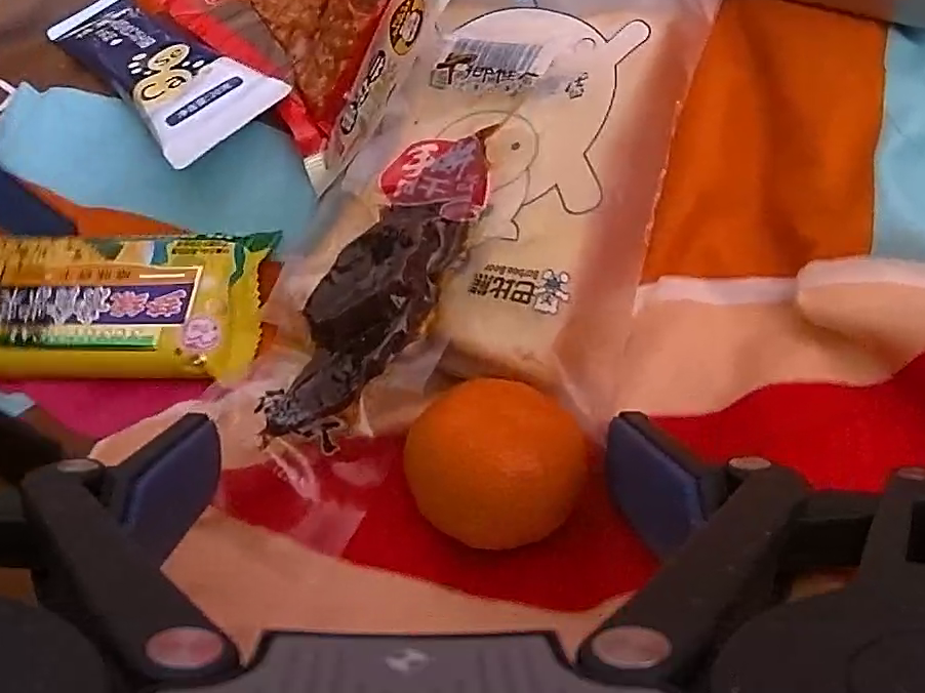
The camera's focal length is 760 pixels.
If a bug swapped left and right in a detector, which object would it wrongly call the right one, the dark snack packet at (383,310) or the blue-and-white bar?
The blue-and-white bar

Slicing the image top to bottom at a point between the dark snack packet at (383,310) and the blue-and-white bar, would the blue-and-white bar be in the left or right half?
Left

Imagine a barrier running down the left edge of the frame. Which would be nearer to it sideways, the yellow snack pack or the small orange at (493,465)?
The yellow snack pack

Sweeping the small orange at (493,465) closer to the yellow snack pack: fingers go on which side of the small orange at (493,465), right or left, in the camera view?
Right

When handing tools across in bottom-to-top image order, which of the blue-and-white bar or the yellow snack pack passes over first?
The yellow snack pack

A robot reported the dark snack packet at (383,310) as the more distant object compared with the blue-and-white bar. Was that report accurate?
No

